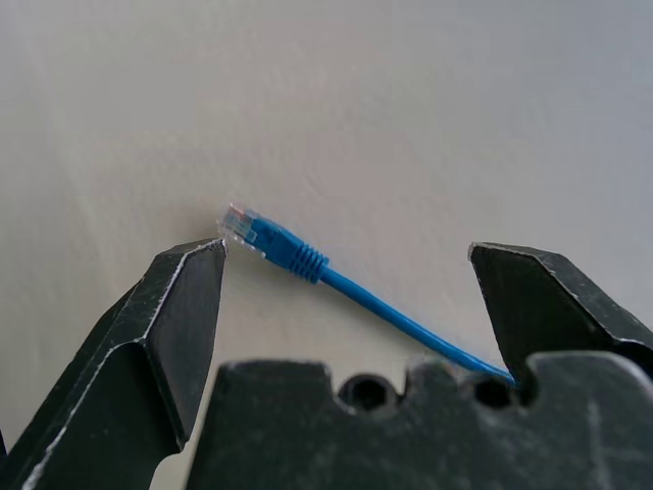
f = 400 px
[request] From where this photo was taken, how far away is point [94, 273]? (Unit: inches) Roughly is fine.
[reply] 5 inches
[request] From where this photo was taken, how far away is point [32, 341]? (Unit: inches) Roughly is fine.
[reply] 5 inches
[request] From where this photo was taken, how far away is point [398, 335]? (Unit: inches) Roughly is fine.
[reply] 6 inches
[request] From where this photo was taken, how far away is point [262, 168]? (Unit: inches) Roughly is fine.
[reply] 6 inches
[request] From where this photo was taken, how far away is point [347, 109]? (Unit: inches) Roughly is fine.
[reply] 6 inches
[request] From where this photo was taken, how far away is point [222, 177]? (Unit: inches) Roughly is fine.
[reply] 6 inches
